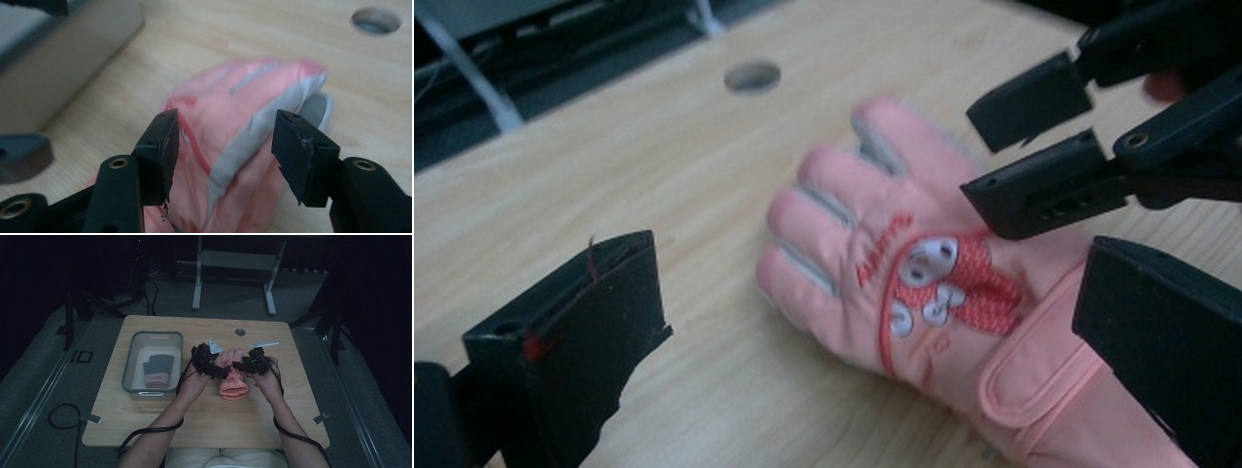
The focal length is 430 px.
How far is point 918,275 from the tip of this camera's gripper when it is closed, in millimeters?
49

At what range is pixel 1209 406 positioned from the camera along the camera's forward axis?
6.3 centimetres

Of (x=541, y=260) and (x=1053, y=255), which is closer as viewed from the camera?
(x=1053, y=255)

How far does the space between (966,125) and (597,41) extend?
5.551 feet

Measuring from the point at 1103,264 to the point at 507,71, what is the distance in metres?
1.910

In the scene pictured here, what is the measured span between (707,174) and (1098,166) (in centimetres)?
24.4

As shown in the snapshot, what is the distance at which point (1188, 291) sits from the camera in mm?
65

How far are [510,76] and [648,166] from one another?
1573 mm

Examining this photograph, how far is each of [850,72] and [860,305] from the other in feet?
0.837

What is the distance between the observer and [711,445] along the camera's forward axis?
0.194 m

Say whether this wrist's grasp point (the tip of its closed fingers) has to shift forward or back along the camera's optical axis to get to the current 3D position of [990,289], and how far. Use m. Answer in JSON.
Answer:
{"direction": "forward", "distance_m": 0.035}

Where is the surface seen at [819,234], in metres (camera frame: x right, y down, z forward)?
(-0.004, 0.000, 0.181)

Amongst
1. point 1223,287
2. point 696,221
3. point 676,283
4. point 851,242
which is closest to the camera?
point 1223,287

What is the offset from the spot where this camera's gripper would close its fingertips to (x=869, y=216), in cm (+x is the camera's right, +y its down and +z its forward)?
(0.7, -1.4, 5.5)

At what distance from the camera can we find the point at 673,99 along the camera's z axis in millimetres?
352

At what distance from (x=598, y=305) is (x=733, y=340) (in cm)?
16.1

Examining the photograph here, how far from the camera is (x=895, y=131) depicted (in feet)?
0.601

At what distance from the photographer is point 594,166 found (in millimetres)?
309

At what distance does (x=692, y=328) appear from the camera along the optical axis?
229 mm

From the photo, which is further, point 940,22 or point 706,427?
point 940,22

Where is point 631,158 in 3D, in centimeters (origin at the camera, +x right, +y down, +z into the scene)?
(-14.5, -5.6, 31.3)

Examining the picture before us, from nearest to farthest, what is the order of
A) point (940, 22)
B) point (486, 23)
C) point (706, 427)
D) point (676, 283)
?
point (706, 427)
point (676, 283)
point (940, 22)
point (486, 23)

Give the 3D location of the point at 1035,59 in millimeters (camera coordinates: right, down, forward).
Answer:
(177, -149, 358)

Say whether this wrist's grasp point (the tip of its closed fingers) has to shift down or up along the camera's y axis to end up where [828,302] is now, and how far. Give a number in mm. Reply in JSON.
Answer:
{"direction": "down", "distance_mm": 21}

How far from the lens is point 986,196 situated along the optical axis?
0.421 ft

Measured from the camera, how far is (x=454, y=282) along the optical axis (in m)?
0.256

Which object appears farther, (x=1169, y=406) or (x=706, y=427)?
(x=706, y=427)
